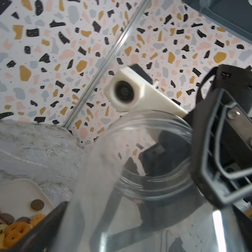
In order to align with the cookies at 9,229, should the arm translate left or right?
Left.
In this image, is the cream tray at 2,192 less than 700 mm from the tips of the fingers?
Yes.
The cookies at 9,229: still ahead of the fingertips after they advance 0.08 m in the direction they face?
Yes.
